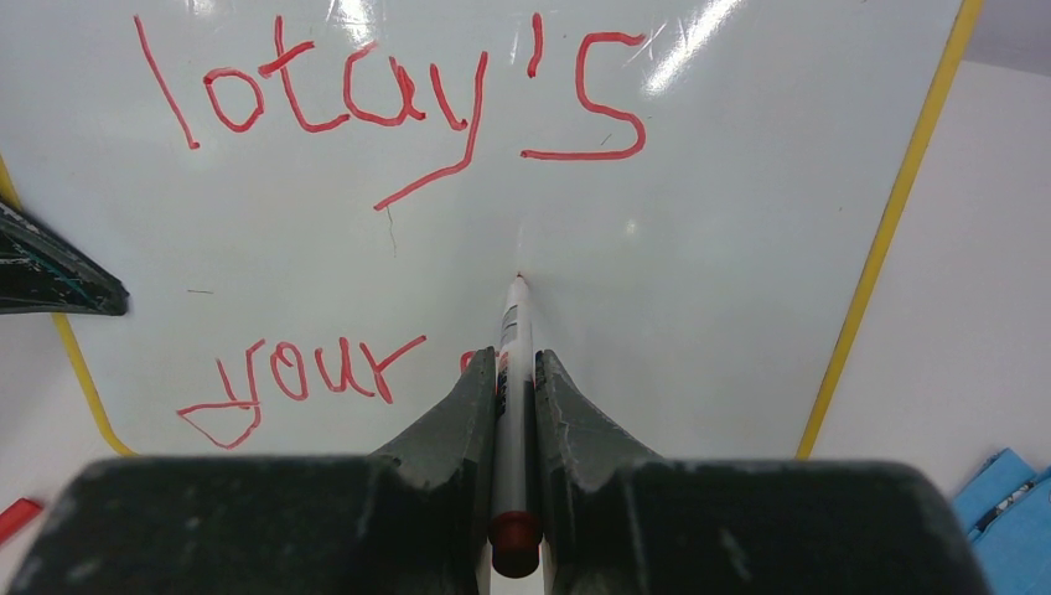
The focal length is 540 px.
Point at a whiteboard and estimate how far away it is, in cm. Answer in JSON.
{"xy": [311, 161], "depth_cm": 21.3}
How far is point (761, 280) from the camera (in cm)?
22.8
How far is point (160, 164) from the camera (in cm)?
21.6
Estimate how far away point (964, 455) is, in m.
0.32
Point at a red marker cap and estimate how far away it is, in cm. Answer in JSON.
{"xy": [516, 533], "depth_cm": 8.4}
